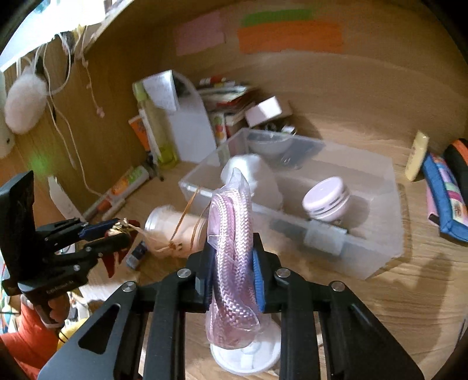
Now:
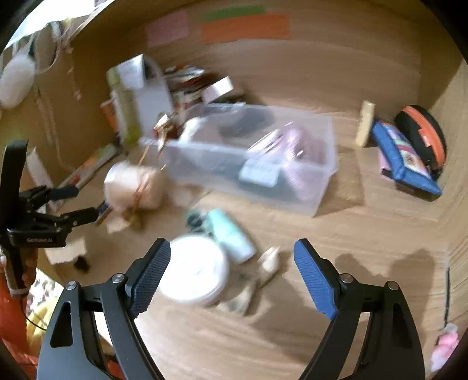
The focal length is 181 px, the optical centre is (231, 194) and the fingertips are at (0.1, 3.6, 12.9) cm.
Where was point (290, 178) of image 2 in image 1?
[354, 251]
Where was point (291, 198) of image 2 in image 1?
[350, 265]
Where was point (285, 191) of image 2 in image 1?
[346, 258]
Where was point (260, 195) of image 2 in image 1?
[319, 257]
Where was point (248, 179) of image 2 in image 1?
[311, 246]
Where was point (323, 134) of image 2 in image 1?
[382, 178]
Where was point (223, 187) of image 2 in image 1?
[279, 244]
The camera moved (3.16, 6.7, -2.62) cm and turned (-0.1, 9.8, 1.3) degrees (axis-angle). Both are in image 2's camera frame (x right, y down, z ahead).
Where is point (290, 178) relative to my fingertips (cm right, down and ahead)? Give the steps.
In image 1: (354, 251)
Lens distortion: too large to triangulate
Estimated depth: about 17.6 cm
Right of the camera: about 6.0 cm
Down from the camera: about -1.6 cm
Offset = (right, down, depth) - fingertips = (6.0, -1.6, 17.6) - (0.1, 3.6, 12.9) = (5.9, -5.2, 4.7) cm
Would closing now pinch that exact spot? no
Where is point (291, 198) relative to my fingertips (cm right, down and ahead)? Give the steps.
In image 1: (350, 265)
Lens distortion: too large to triangulate
Estimated depth: about 19.5 cm
Right of the camera: about 6.7 cm
Down from the camera: about 0.5 cm
Offset = (right, down, depth) - fingertips = (6.7, 0.5, 19.5) - (0.1, 3.6, 12.9) = (6.6, -3.1, 6.6) cm
Would closing now pinch that exact spot? no
